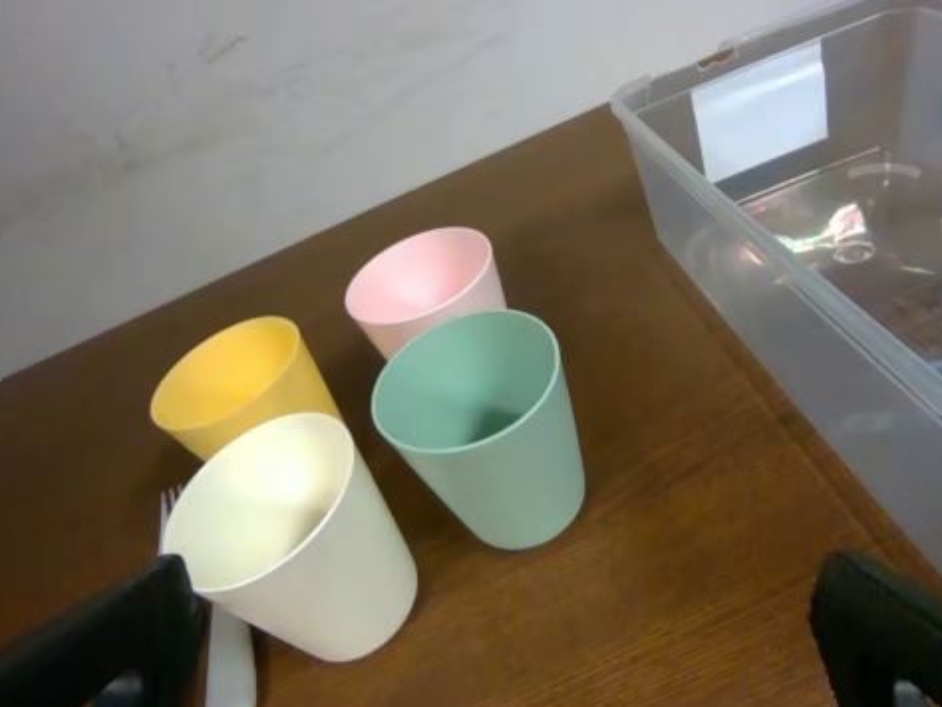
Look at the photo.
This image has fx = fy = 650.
how far is the hand from the container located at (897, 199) at the finger tips
Measure in inches. Reply in plain English. 14.9 in from the fingertips.
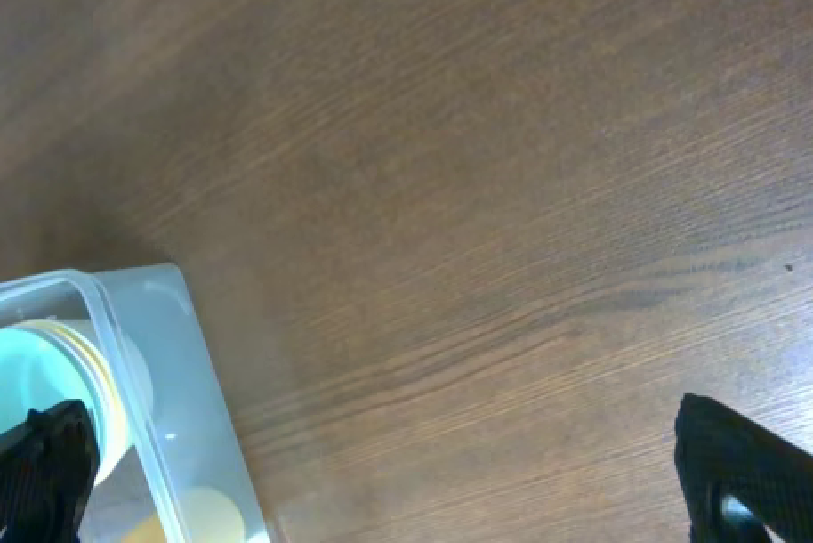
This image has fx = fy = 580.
how far is the hand from the container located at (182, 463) at the finger tips
Measure in inches. Reply in plain English. 11.1 in from the fingertips.
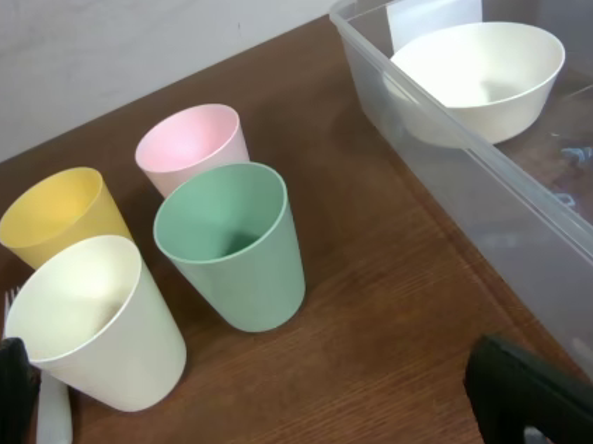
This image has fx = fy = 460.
how far is the hand from the container located at (569, 214) at the finger tips
Measure in inches. Reply in plain English. 5.5 in from the fingertips.
